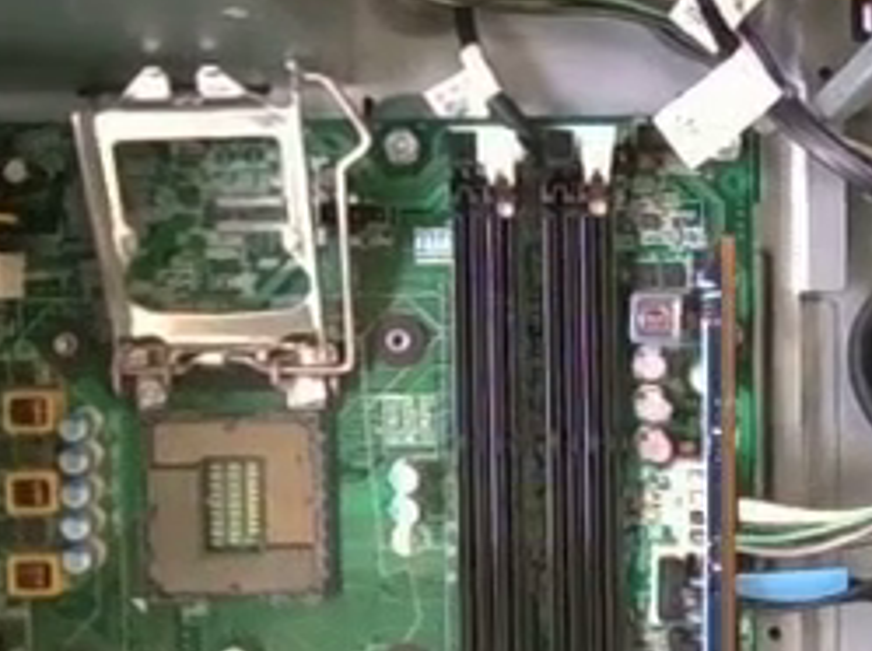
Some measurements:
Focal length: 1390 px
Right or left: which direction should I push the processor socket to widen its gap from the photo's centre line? Left.
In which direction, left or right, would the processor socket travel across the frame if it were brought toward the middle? Right.
